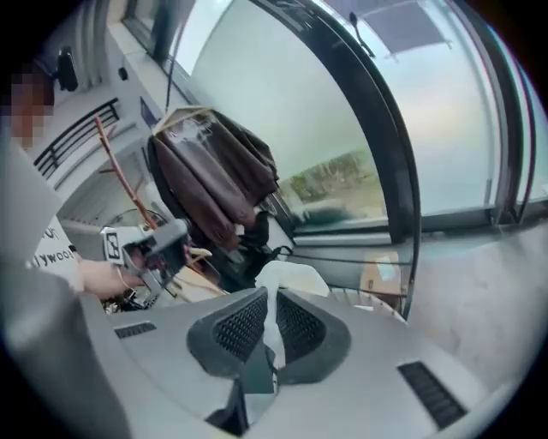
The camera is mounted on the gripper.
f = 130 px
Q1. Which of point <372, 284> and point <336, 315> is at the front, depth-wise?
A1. Point <336, 315>

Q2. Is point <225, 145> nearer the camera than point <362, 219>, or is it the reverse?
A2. Point <225, 145>

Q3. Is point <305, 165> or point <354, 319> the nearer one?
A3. Point <354, 319>

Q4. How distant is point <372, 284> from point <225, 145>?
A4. About 110.9 centimetres

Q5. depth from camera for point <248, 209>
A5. About 63.4 centimetres

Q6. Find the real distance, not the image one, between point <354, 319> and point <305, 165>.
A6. About 89.2 centimetres

